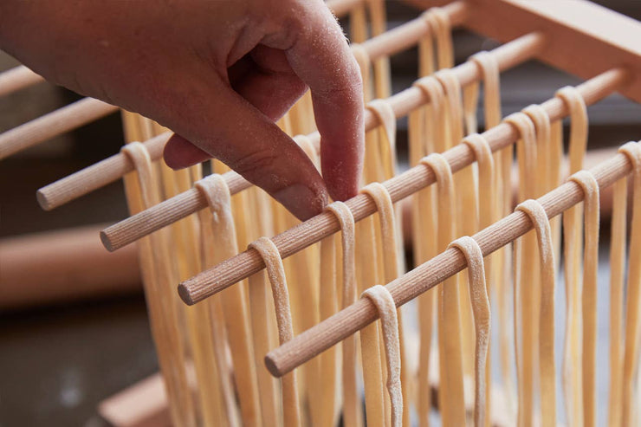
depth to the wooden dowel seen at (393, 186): 0.422 meters
